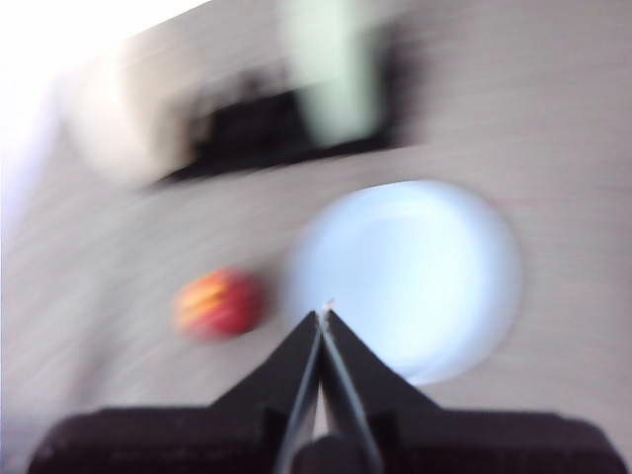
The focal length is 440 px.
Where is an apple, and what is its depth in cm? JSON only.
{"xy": [220, 304], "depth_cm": 45.0}
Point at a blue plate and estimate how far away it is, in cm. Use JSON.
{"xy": [405, 276], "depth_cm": 43.2}
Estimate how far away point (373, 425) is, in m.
0.07
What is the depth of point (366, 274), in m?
0.45
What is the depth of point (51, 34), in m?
0.93
